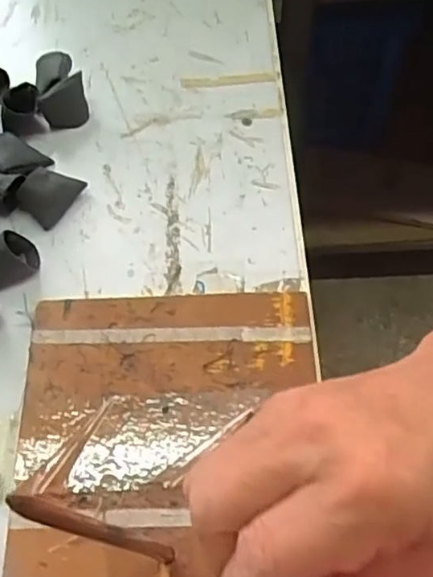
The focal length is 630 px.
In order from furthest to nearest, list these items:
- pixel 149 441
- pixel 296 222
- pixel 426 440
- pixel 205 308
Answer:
pixel 296 222, pixel 205 308, pixel 149 441, pixel 426 440

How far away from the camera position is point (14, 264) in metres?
0.416

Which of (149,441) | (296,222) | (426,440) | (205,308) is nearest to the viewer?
(426,440)

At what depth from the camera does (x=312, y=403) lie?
0.191 meters

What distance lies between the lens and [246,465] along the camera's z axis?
18.9cm

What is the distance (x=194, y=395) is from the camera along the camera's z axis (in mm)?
383

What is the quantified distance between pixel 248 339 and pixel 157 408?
0.232ft

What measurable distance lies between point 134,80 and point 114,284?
19.1 cm

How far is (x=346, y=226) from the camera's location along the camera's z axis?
1090 mm

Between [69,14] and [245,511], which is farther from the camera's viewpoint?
[69,14]

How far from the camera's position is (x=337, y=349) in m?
1.213

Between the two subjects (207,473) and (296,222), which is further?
(296,222)

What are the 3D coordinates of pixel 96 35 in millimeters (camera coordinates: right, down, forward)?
(-104, -220, 533)

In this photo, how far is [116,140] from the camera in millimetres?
489

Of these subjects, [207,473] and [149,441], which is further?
[149,441]

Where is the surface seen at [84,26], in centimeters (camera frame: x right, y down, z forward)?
(-11.6, -23.0, 53.5)

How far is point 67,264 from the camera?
43.8 cm

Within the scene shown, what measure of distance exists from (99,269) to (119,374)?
0.084m

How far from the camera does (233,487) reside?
187 millimetres

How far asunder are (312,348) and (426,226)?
779 millimetres

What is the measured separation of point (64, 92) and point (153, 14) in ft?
0.433

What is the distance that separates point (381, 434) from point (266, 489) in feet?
0.120

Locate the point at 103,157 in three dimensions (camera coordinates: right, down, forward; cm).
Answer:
(-8.8, -10.1, 47.9)
